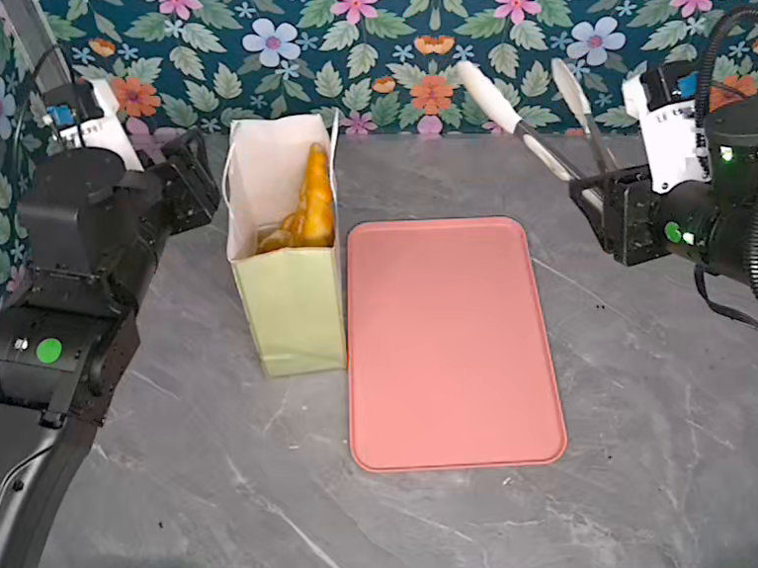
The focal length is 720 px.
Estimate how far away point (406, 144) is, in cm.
123.0
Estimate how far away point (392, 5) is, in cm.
106.8
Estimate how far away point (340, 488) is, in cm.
87.4
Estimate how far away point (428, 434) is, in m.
0.907
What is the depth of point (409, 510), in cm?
86.0
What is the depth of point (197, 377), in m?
0.965
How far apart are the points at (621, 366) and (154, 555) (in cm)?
62.5
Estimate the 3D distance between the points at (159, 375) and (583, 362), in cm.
56.8
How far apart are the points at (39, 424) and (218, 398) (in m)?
0.530
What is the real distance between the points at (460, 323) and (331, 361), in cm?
18.4
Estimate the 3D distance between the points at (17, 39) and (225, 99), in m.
0.317
